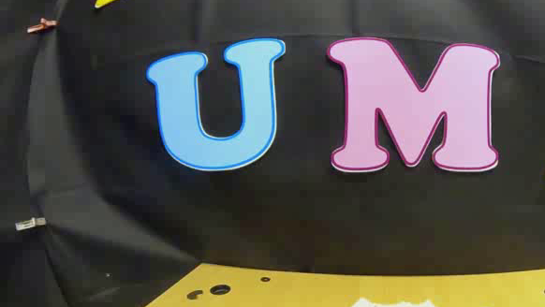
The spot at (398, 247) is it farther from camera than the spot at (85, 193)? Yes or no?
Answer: No
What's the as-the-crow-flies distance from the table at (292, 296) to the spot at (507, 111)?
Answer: Around 679mm
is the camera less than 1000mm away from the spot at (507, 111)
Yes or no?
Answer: Yes
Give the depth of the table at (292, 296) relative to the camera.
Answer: Around 620mm
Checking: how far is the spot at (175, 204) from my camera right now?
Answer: Around 762mm
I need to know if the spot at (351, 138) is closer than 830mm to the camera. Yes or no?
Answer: Yes
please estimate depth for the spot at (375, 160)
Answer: Around 591mm
